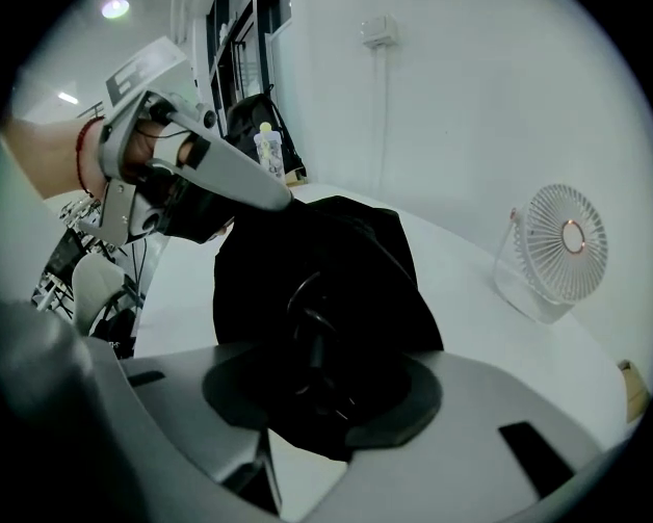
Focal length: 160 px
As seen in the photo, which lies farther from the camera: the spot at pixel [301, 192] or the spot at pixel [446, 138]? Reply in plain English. The spot at pixel [301, 192] is the farther one.
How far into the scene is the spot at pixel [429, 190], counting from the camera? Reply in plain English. Roughly 354 millimeters.
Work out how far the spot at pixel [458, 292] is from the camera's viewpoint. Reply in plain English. Maybe 181 millimeters.
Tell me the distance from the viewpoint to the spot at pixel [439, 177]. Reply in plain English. Roughly 318 millimeters.
